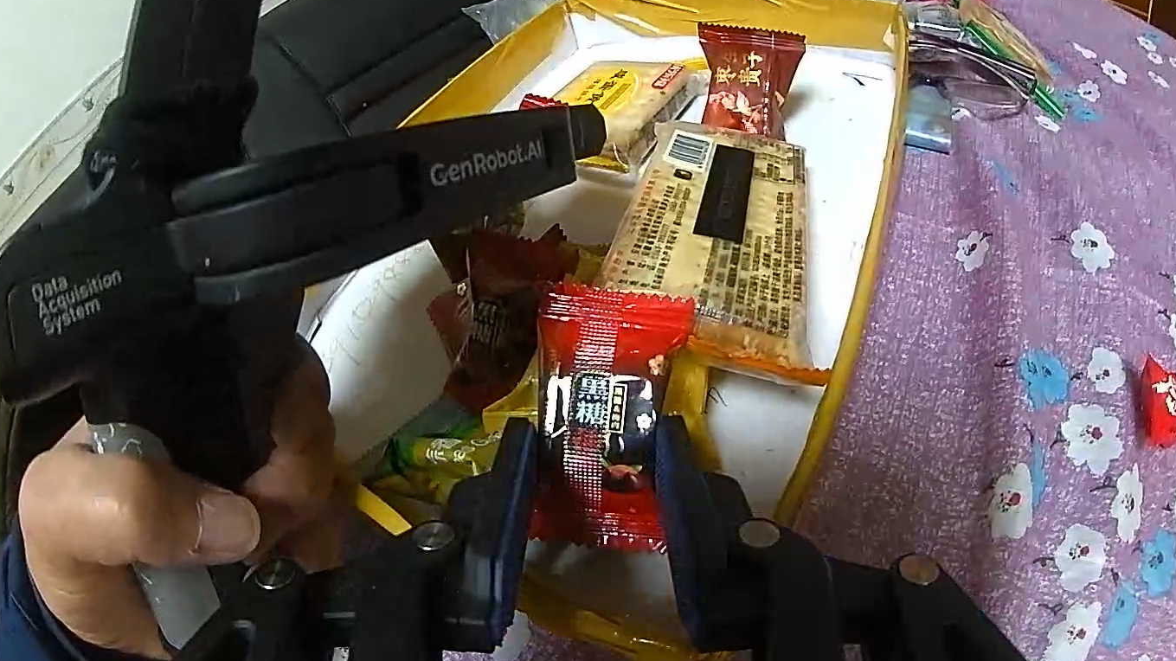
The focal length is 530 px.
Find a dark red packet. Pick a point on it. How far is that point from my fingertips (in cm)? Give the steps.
Where the fingertips would meet: at (600, 439), depth ≈ 12.9 cm
Dark red packet: at (608, 349), depth ≈ 12.8 cm
Ahead = object depth - fingertip depth = 12.8 - 12.9 = -0.1 cm
Right of the fingertips ≈ 0.2 cm
Down from the fingertips ≈ -2.3 cm
Distance = √(ahead² + right² + down²) = √((-0.1)² + 0.2² + (-2.3)²) = 2.3 cm
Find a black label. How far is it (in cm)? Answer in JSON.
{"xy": [729, 176], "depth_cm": 17.3}
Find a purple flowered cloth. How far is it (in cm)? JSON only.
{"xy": [1046, 254], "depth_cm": 15.8}
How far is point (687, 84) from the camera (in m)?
0.258
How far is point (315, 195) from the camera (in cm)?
6.7
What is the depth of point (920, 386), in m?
0.146
